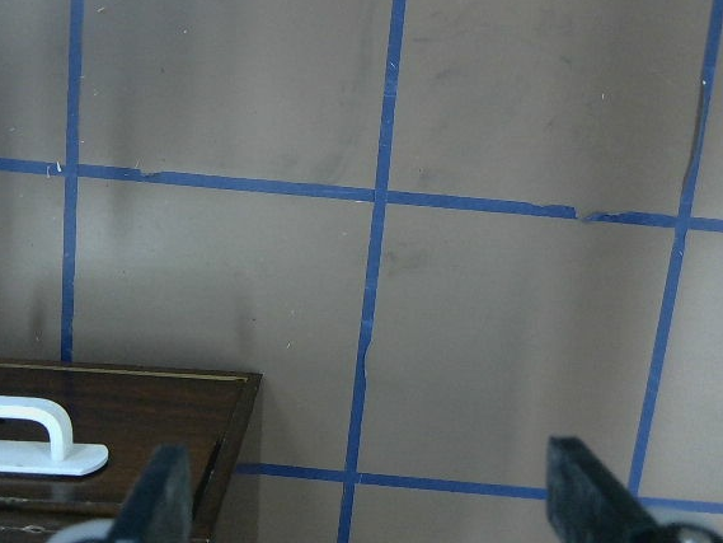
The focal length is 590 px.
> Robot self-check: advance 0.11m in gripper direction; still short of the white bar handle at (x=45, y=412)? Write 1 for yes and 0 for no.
1
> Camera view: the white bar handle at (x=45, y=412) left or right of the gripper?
That's left.
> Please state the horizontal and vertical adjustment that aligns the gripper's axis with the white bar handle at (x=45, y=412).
Move the gripper 0.176m to the left and 0.064m down.
